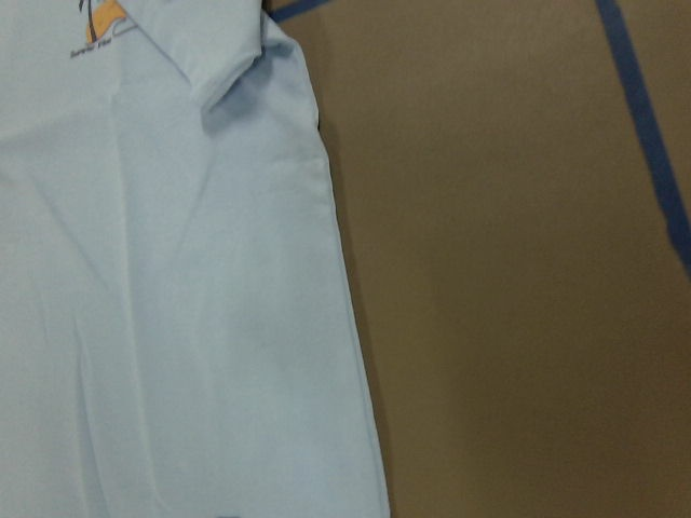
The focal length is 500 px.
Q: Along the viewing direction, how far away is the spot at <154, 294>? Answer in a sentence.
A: The distance from the camera to the spot at <154, 294> is 0.316 meters.
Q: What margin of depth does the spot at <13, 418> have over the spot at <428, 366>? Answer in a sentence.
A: The depth of the spot at <13, 418> minus the depth of the spot at <428, 366> comes out to 0.086 meters.
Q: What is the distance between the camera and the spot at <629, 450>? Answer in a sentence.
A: Measured from the camera, the spot at <629, 450> is 0.225 meters away.
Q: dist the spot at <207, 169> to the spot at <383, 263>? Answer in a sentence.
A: The spot at <207, 169> and the spot at <383, 263> are 0.129 meters apart.
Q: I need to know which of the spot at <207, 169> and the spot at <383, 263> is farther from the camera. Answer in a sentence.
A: For the spot at <207, 169> versus the spot at <383, 263>, the deeper object is the spot at <207, 169>.
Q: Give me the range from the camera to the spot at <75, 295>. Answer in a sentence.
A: Measured from the camera, the spot at <75, 295> is 0.337 meters away.
